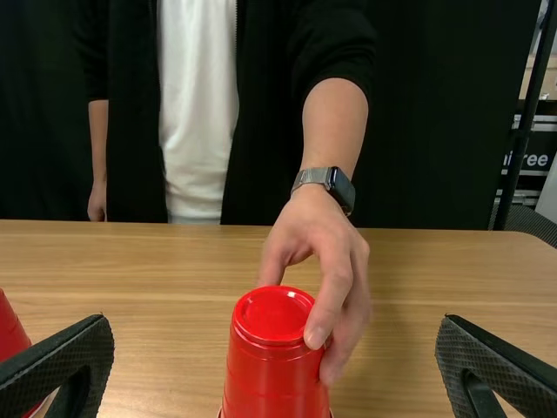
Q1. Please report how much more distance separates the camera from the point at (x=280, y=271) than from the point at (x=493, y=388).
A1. 201mm

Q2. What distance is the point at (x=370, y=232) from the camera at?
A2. 621mm

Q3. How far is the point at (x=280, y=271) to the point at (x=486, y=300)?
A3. 322mm

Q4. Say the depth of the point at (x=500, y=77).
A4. 775mm

